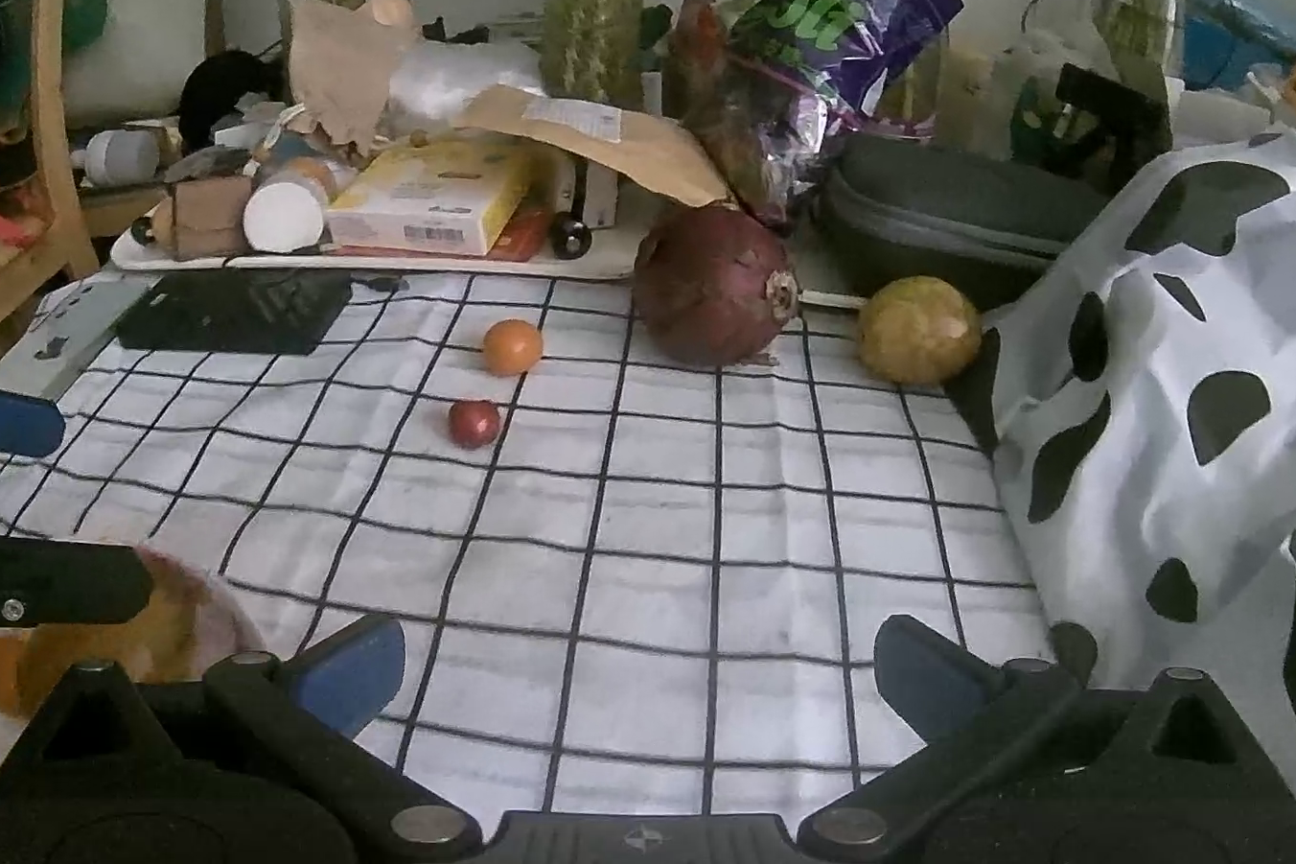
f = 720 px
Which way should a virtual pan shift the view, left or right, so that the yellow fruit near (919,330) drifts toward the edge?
Left.
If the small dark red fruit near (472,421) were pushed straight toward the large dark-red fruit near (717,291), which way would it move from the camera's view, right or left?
Right.
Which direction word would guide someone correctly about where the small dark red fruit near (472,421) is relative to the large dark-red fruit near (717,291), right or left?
Left.
